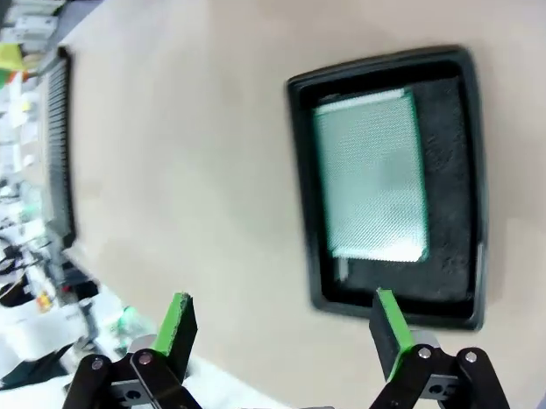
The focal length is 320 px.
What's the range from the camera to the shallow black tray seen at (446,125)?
185 millimetres

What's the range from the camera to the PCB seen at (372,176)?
223 millimetres

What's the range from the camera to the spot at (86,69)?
523 millimetres

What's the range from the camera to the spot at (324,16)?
232 millimetres

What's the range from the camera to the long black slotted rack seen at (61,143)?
600 millimetres

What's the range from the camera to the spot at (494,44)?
159 millimetres

